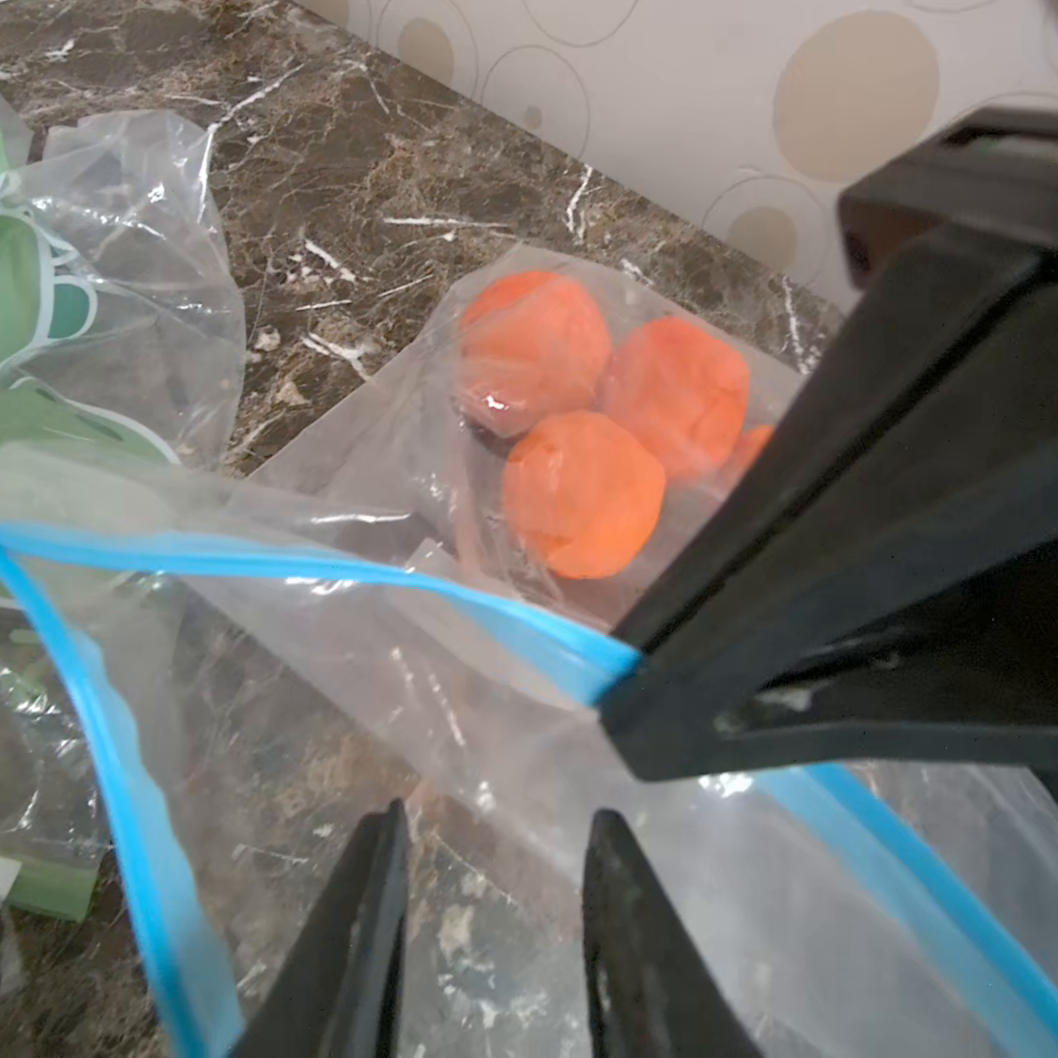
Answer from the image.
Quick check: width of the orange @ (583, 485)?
68 mm

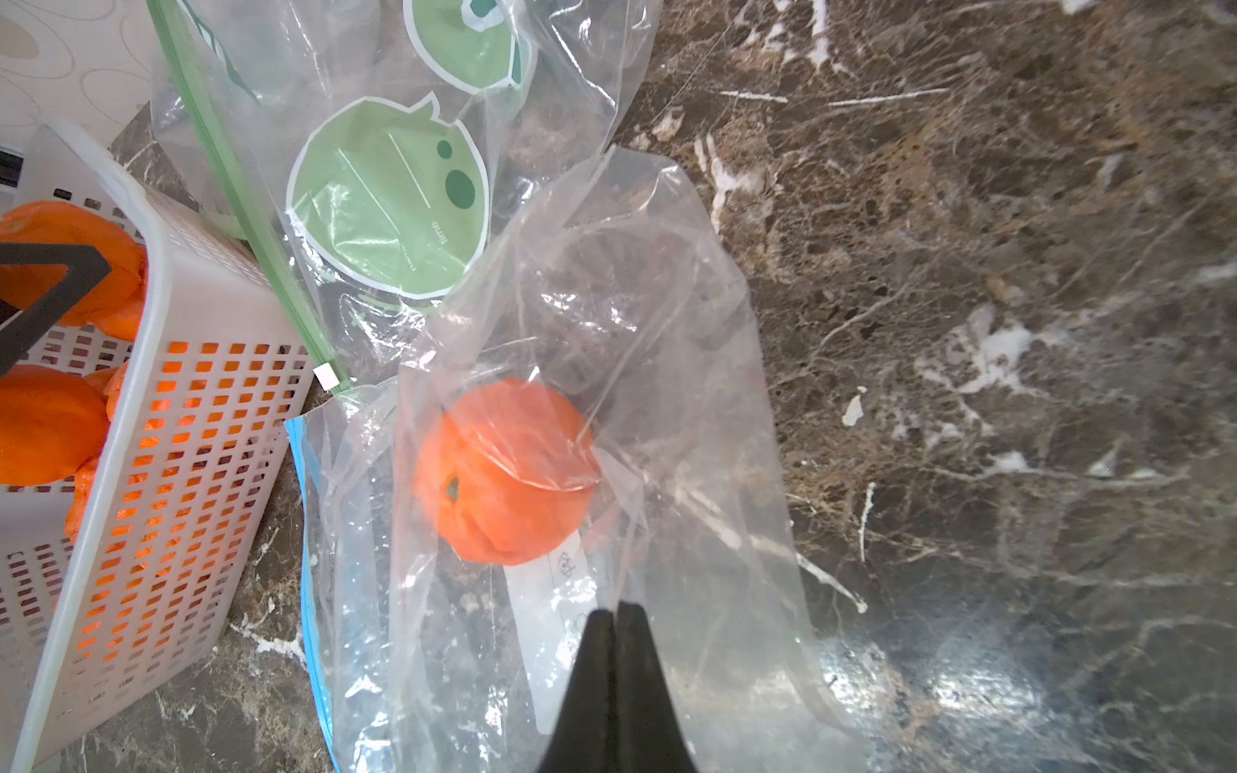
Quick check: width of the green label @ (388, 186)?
102 mm

